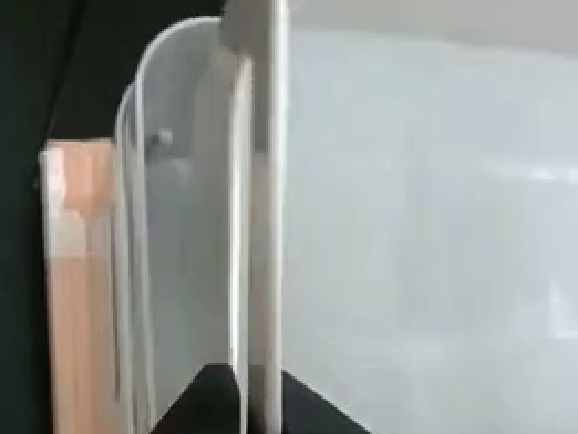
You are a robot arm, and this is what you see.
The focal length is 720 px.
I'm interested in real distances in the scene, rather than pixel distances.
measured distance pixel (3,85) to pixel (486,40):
21.4 centimetres
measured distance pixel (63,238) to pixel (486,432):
16.3 centimetres
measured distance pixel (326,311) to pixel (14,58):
22.1 centimetres
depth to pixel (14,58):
32.5 centimetres
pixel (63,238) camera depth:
26.6 centimetres
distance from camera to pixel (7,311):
28.7 centimetres
